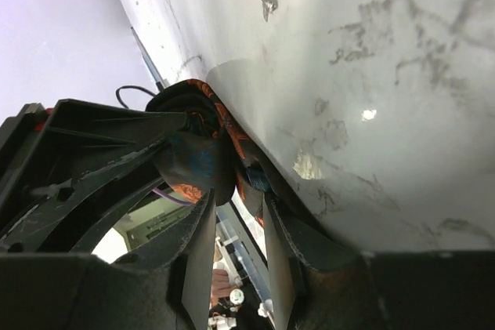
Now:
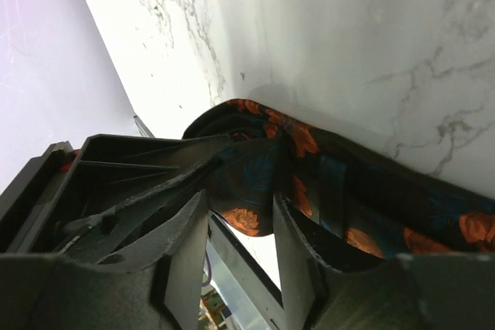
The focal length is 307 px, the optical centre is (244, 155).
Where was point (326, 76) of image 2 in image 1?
[253, 103]
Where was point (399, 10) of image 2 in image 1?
[290, 91]
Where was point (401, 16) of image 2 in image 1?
[291, 96]
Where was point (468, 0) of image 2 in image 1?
[327, 118]
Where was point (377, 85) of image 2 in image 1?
[282, 134]
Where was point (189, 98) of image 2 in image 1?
[167, 46]
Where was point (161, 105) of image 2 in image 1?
[149, 35]
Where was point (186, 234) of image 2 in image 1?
on the gripper
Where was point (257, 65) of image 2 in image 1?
[208, 58]
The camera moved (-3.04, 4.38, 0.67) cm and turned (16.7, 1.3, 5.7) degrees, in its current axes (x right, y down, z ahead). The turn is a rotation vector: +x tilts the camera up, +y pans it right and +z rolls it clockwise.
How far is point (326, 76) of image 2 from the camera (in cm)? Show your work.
In image 1: (253, 103)
Lens distortion: small
Corrected for the turn = (253, 103) rotated by (-16.7, -1.3, -5.7) degrees = (245, 193)
Disparity in y = 193 - 76 = 117 px
Pixels from centre = 193 - 155 = 38 px
Depth = (focal length × move down - pixels from centre × move ahead) / disparity = (307 × 4.38 - 38 × 0.67) / 117 = (1344.66 - 25.46) / 117 = 1319.2 / 117 = 11.3 cm
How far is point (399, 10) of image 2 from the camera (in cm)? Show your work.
In image 1: (290, 91)
Lens distortion: small
Corrected for the turn = (290, 91) rotated by (-16.7, -1.3, -5.7) degrees = (280, 178)
Disparity in y = 178 - 10 = 168 px
Pixels from centre = 178 - 155 = 23 px
Depth = (focal length × move down - pixels from centre × move ahead) / disparity = (307 × 4.38 - 23 × 0.67) / 168 = (1344.66 - 15.41) / 168 = 1329.25 / 168 = 7.9 cm
